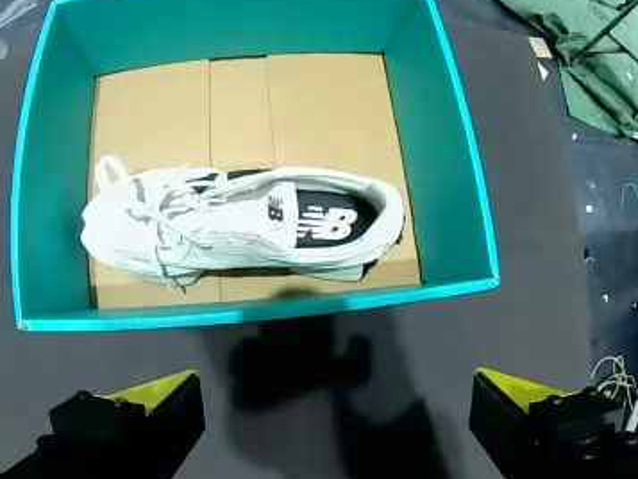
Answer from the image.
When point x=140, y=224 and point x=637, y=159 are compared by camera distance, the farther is point x=637, y=159.
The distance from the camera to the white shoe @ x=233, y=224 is 28.3 cm.
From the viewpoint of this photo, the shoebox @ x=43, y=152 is 25.9 cm away.
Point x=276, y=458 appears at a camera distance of 35.2 cm.
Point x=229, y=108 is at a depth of 39.1 cm.
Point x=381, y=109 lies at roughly 41.9 cm from the camera.
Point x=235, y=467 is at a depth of 34.4 cm.
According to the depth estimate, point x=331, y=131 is 40.6 cm from the camera.
